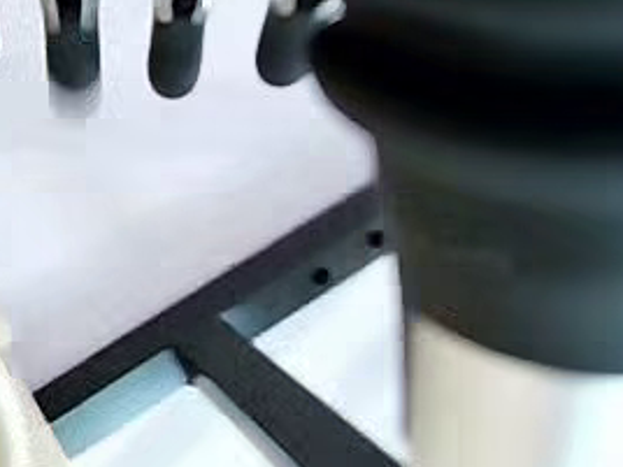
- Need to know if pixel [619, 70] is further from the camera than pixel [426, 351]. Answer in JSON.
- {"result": false}
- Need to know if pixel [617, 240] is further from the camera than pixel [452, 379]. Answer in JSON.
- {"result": false}
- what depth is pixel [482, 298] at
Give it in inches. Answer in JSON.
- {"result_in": 2.9}
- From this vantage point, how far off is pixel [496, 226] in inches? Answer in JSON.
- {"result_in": 2.6}
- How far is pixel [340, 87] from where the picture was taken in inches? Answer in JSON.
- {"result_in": 2.8}
